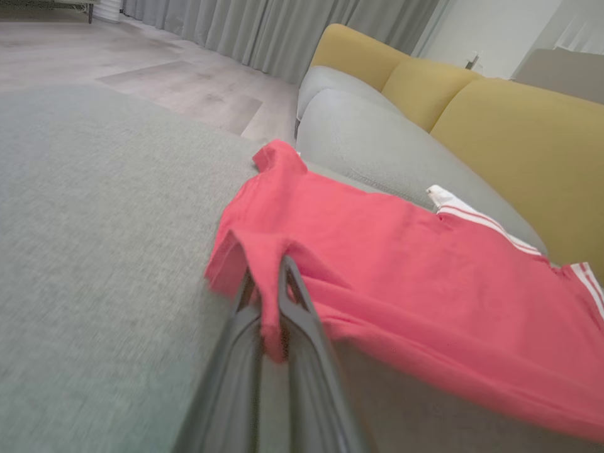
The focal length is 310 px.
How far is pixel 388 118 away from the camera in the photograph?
1.151 metres

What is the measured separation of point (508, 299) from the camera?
292 mm

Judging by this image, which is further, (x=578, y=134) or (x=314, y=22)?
(x=314, y=22)

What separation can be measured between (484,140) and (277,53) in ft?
8.926

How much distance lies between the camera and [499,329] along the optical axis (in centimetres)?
25.0

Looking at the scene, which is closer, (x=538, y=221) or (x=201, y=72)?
(x=538, y=221)

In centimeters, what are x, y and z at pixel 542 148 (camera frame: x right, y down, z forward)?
(68.6, -22.4, 94.2)

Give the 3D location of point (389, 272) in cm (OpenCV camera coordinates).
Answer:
(6.9, 3.7, 25.3)

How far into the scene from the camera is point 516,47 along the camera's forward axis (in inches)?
68.58

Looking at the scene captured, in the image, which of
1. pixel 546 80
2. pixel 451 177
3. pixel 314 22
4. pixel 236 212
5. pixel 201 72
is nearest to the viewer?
pixel 236 212

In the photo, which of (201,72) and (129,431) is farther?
(201,72)

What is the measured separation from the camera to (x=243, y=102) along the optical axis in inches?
79.54

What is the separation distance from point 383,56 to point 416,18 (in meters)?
1.053

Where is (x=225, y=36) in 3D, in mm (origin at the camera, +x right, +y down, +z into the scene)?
(-791, -1965, 3177)

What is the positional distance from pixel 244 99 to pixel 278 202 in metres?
2.075

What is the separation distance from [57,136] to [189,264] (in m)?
0.176

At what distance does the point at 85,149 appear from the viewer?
0.234 m

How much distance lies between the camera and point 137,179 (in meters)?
0.225

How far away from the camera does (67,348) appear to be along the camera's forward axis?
0.119 meters

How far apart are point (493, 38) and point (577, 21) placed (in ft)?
1.691

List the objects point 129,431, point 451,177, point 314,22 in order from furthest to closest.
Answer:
point 314,22
point 451,177
point 129,431

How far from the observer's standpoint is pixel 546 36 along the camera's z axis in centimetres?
157.9

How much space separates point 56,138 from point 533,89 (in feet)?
4.571
